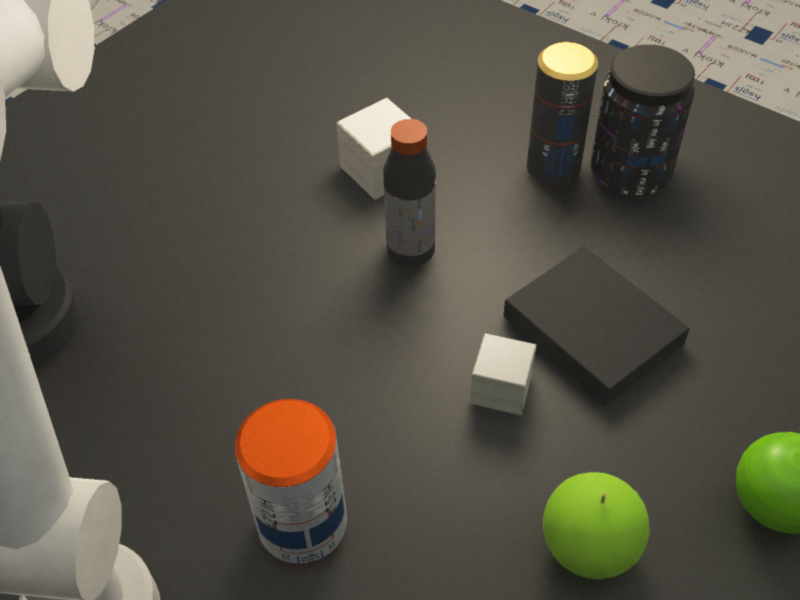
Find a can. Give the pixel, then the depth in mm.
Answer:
(561, 113), 877 mm

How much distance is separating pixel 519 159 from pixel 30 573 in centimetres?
61.4

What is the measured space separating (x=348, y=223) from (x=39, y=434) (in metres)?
0.46

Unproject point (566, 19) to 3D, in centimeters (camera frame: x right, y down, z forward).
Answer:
(42.5, -71.7, 249.1)

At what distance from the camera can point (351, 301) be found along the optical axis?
0.86 metres

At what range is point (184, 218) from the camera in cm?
93.3

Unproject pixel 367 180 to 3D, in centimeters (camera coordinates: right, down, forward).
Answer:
(-3.1, -11.4, 93.4)

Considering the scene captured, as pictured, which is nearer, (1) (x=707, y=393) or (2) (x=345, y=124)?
(1) (x=707, y=393)

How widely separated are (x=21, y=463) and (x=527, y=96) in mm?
694

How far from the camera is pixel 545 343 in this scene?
812mm

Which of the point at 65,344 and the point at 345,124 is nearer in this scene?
the point at 65,344

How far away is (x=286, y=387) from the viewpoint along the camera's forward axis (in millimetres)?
806

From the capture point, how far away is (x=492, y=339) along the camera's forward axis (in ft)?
2.56

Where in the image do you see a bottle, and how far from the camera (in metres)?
[409,195], 0.818 metres

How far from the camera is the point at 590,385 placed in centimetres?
78.9

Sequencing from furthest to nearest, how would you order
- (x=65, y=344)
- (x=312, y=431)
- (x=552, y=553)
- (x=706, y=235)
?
(x=706, y=235), (x=65, y=344), (x=552, y=553), (x=312, y=431)

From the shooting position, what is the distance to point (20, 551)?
1.790 feet

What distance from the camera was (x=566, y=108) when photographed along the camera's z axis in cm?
87.2

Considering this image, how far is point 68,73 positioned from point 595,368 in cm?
44.8
